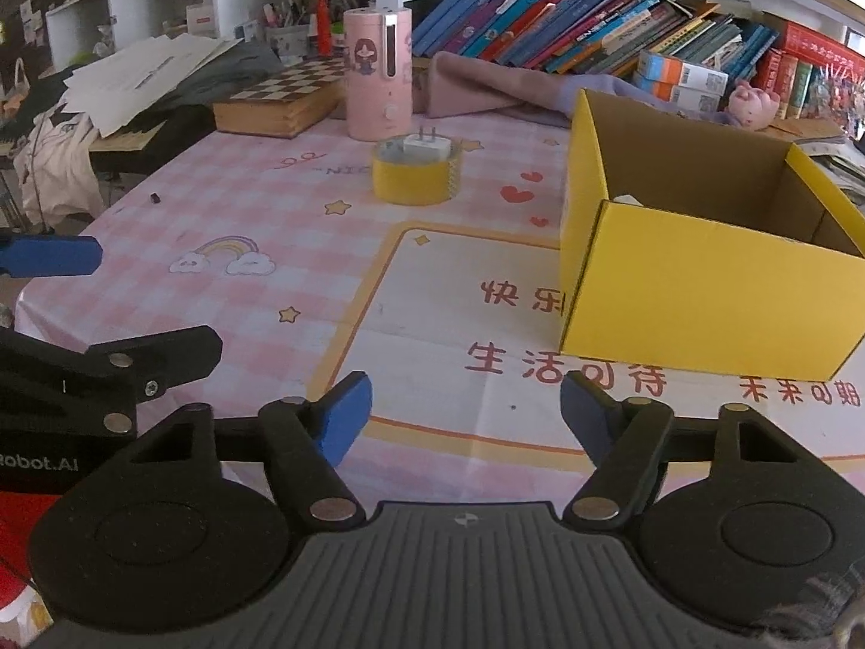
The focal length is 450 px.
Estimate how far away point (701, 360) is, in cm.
27.1
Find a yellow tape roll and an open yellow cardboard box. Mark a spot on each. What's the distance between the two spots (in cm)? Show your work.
Yellow tape roll: at (414, 180), depth: about 40.6 cm
Open yellow cardboard box: at (712, 306), depth: about 24.0 cm
Gap in the image plane: about 22.2 cm
Depth gap = 40.6 - 24.0 = 16.6 cm
Total distance = sqrt(gap in the image plane^2 + depth gap^2) = sqrt(22.2^2 + 16.6^2) = 27.7 cm
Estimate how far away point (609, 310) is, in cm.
25.7
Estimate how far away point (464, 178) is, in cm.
46.9
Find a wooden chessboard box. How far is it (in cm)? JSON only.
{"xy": [281, 100], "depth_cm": 52.6}
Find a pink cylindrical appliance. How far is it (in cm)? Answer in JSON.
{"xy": [378, 76], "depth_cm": 48.0}
